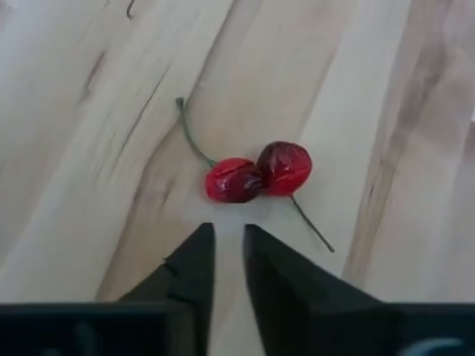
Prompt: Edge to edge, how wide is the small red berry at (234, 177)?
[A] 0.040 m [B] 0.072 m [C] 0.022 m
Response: [C]

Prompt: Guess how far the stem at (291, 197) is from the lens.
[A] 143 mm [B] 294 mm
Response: [A]

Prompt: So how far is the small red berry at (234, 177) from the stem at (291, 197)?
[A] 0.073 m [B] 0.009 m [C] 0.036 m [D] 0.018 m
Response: [C]

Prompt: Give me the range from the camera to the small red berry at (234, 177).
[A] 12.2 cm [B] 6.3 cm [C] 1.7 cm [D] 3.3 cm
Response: [A]

